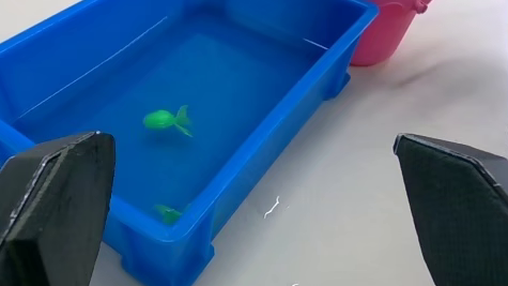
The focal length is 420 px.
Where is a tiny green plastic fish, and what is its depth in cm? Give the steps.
Position in the image: (160, 120)
Opposite edges: (151, 128), (189, 120)
Size in the image = sqrt((189 - 151)**2 + (128 - 120)**2) = 39 px
Real size ~ 2.7 cm
Distance from the camera = focal length * real size / size in the image = 420 * 2.7 / 39 = 29.1 cm
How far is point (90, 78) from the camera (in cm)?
29.9
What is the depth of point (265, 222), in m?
0.251
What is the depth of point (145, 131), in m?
0.280
